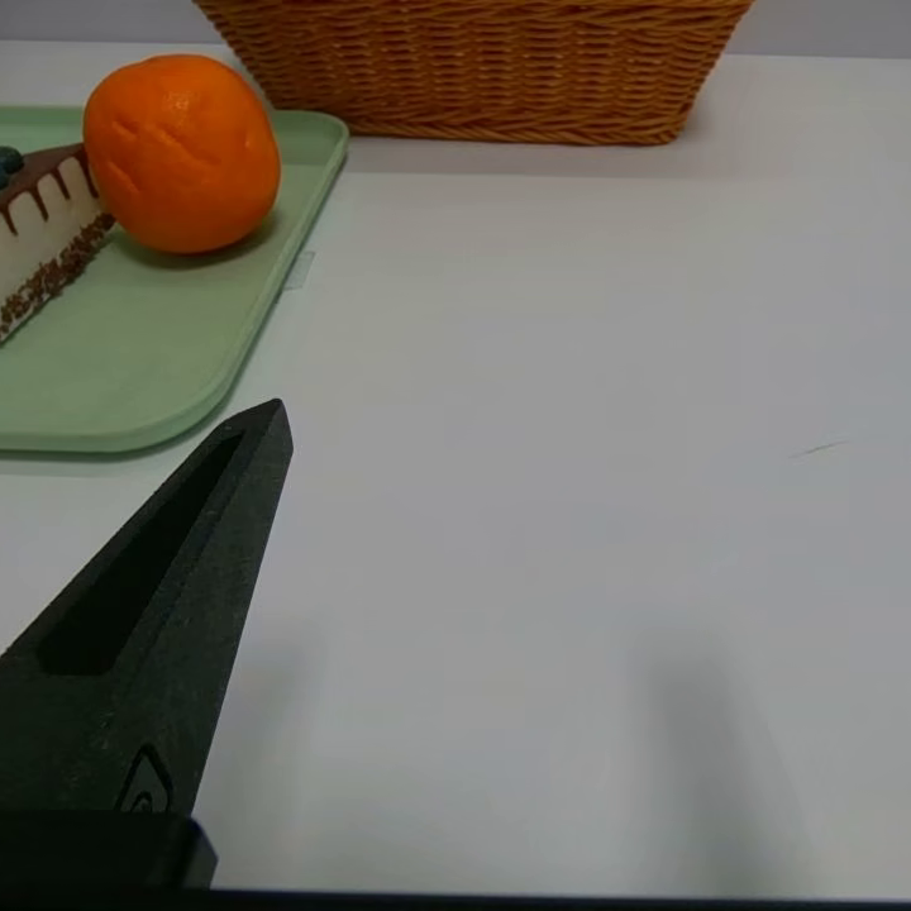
**the spot where the orange at column 173, row 124 is: what camera-relative move (left/right, up/down, forward/back) gets the tray at column 111, row 371 there?**
17 mm right; 92 mm up; 11 mm forward

**Can you tell me if the orange at column 173, row 124 is too wide for a gripper that opens to 120 mm?**
no

